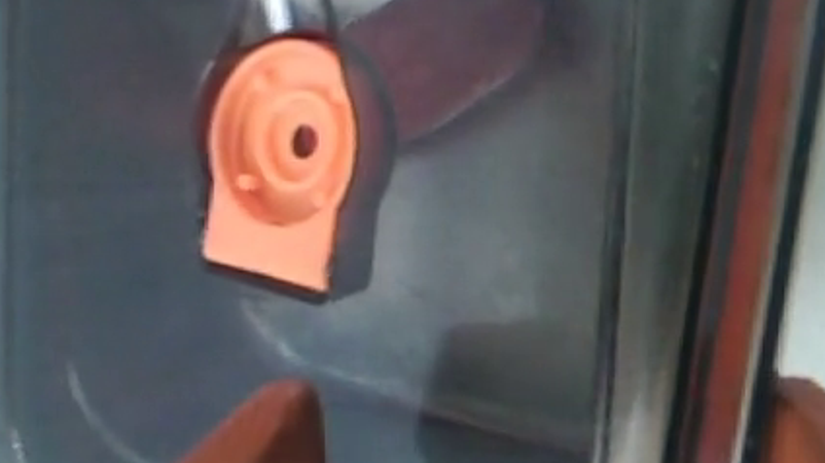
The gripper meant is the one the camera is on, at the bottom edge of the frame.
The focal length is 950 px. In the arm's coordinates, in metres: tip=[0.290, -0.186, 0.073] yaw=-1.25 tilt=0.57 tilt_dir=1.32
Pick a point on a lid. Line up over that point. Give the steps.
Lid: pixel (495, 290)
Spot straight below the gripper: (728, 340)
Error right in the image ≈ -0.053 m
Error up in the image ≈ 0.006 m
Image right, in the arm's axes = (cos(yaw), sin(yaw)) = (cos(-1.25), sin(-1.25)) = (0.315, -0.949)
Image up, in the arm's axes = (-sin(yaw), cos(yaw)) = (0.949, 0.315)
Move = error right × image right + error up × image up = -0.053 × (0.315, -0.949) + 0.006 × (0.949, 0.315) = (-0.011, 0.052) m
Goal = tip + move = (0.290, -0.186) + (-0.011, 0.052) = (0.279, -0.134) m
Length of the move = √((-0.011)² + 0.052²) = 0.053 m
Lined up before the move (within 0.02 m)? 0.053 ≥ 0.02, so no
